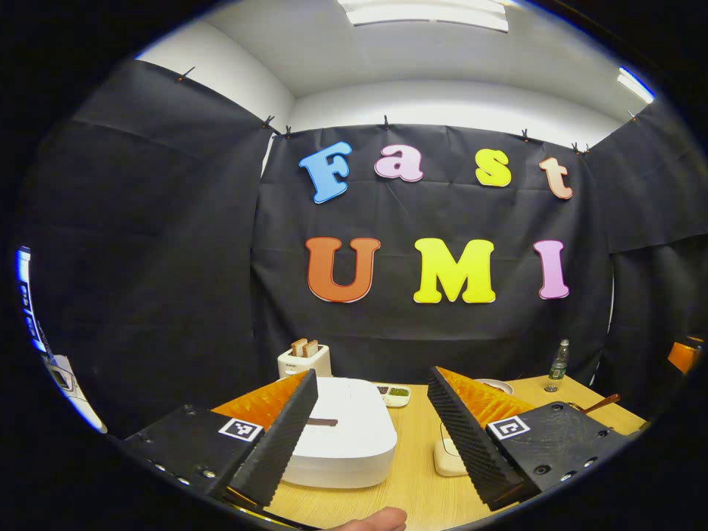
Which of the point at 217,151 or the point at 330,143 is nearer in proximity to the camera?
the point at 217,151

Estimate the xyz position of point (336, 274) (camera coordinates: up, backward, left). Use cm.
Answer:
(-4.4, -98.2, 7.3)

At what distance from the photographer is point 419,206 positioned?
3.143ft

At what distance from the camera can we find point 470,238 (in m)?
0.900

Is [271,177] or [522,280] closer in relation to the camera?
[522,280]

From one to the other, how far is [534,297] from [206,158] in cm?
153.1

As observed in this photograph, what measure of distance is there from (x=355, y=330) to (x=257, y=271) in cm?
52.2

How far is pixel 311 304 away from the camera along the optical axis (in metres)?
0.975

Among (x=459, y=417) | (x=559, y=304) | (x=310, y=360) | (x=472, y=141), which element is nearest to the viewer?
(x=459, y=417)

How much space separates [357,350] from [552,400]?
2.621 ft

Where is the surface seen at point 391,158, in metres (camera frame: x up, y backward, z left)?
(0.578, -0.996, -0.164)

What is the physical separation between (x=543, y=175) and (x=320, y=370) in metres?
1.414

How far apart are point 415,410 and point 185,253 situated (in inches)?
38.71

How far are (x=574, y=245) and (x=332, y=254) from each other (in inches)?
45.27

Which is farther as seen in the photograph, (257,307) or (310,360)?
(257,307)

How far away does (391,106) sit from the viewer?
56.01 inches

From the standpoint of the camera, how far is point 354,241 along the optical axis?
0.991m

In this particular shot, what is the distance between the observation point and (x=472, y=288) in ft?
2.853

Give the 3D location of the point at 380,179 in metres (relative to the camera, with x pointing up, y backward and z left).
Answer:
(0.445, -1.001, -0.111)

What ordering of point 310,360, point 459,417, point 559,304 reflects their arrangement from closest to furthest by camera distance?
point 459,417, point 310,360, point 559,304

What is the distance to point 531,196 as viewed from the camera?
2.729 feet

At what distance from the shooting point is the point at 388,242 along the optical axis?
0.968 metres

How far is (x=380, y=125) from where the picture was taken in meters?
1.023
